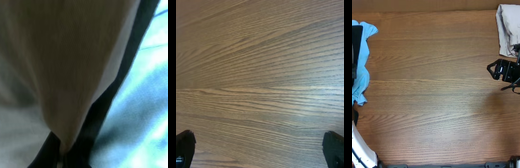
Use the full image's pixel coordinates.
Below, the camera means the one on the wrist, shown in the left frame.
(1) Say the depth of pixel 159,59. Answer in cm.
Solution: 9.2 cm
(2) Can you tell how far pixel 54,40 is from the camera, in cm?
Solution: 8.6 cm
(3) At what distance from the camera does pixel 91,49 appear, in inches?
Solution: 3.5 in
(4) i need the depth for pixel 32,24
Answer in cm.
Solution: 8.3 cm
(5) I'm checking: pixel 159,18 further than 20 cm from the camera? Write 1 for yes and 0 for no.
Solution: 0
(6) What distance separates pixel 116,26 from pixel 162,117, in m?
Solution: 0.059 m
